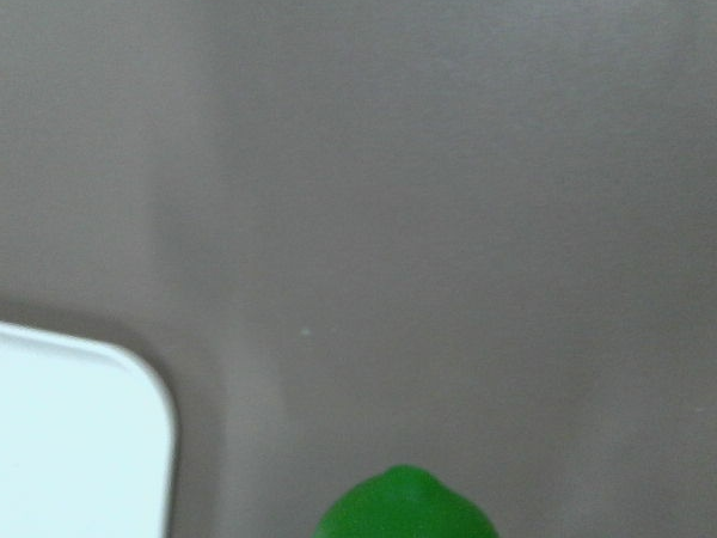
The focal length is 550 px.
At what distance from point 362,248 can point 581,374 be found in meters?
0.091

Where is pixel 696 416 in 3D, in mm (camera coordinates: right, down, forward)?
(117, 51, 192)

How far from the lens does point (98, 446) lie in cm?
22.8

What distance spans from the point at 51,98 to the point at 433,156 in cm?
15.6

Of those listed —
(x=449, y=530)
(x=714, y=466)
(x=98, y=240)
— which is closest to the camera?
(x=449, y=530)

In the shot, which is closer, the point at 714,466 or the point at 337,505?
the point at 337,505

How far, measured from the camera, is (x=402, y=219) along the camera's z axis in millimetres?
204

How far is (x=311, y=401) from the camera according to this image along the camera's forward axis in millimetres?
214

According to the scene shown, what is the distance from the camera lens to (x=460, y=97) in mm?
197

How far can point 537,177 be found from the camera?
0.195 meters

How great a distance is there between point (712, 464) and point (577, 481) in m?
0.046

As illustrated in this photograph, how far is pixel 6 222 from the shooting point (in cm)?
23.1

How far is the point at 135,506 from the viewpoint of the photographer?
0.745ft

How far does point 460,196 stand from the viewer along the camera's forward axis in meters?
0.200

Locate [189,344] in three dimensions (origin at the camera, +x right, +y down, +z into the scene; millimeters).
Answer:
(-68, 30, 221)

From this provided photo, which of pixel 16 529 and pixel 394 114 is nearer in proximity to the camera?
pixel 394 114

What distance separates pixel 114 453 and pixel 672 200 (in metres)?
0.234

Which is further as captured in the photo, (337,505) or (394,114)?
(394,114)

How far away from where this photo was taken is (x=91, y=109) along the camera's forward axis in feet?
0.724

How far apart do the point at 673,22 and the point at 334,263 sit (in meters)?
0.142

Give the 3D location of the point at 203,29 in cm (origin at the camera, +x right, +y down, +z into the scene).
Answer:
(-5.9, -9.2, 21.1)

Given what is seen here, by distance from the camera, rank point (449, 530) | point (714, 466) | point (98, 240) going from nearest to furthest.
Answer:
point (449, 530) < point (714, 466) < point (98, 240)

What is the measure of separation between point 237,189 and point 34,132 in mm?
91
